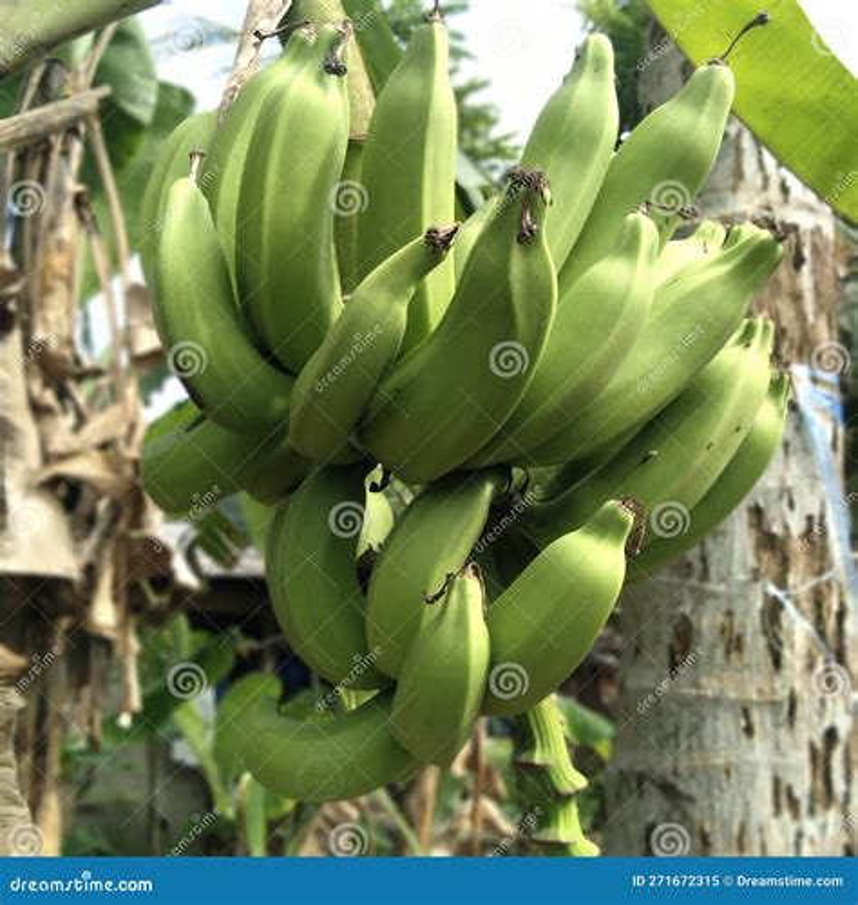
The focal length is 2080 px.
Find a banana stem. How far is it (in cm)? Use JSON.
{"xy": [549, 784], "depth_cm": 104.2}
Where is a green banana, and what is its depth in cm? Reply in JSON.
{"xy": [294, 207], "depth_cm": 94.5}
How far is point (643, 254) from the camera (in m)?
0.95
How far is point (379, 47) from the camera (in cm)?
118.1
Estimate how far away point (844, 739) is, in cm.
137.7
